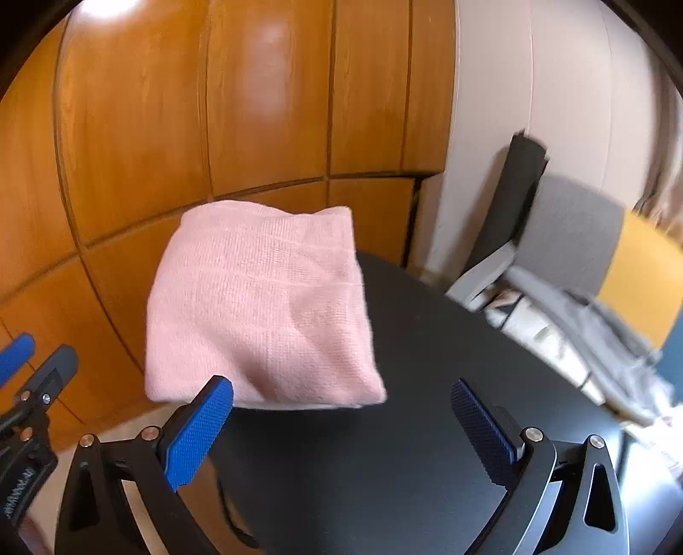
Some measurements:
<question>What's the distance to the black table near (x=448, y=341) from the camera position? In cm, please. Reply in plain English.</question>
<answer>In this image, the depth of the black table near (x=448, y=341) is roughly 48.3 cm.</answer>
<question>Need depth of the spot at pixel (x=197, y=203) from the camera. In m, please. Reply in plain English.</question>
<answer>The spot at pixel (x=197, y=203) has a depth from the camera of 0.581 m.</answer>
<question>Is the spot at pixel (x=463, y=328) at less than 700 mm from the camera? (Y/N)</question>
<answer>Y.</answer>
